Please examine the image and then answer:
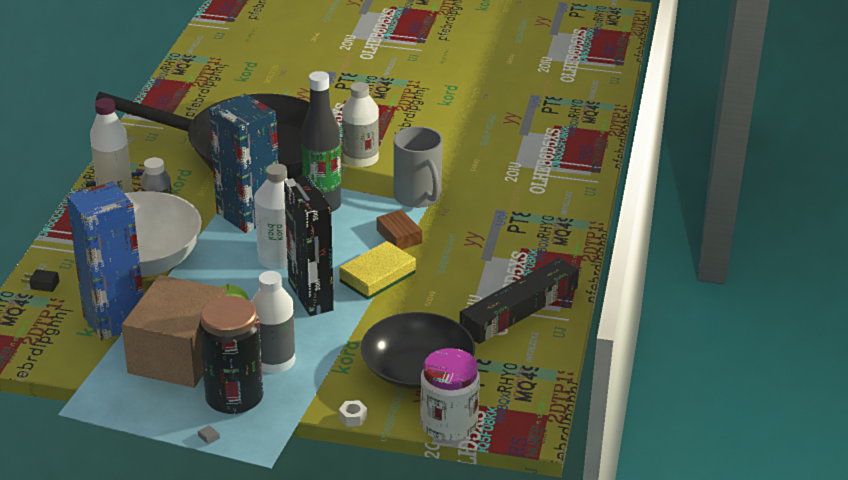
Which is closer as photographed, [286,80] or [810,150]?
[286,80]

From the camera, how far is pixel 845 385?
3.369m

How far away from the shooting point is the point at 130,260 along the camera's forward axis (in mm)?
2178

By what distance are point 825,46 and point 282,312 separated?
2.926m

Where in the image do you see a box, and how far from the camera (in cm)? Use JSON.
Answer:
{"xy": [519, 299], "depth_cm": 225.8}

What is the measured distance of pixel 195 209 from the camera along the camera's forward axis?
2384mm

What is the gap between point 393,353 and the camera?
2.204m

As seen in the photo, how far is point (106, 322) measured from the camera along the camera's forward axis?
2209 millimetres

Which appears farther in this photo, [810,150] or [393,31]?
[810,150]

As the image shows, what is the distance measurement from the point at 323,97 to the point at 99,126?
351 mm

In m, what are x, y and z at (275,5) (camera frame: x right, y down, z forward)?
(-0.290, -0.458, 3.077)

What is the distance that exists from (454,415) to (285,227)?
45.2 centimetres

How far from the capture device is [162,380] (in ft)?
7.057

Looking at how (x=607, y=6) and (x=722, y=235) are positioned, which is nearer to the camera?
(x=607, y=6)

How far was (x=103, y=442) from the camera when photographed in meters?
3.191

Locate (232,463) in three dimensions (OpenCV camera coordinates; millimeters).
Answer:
(-383, 447, 3147)

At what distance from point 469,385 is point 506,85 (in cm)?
94.2

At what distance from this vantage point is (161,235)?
241.8 cm
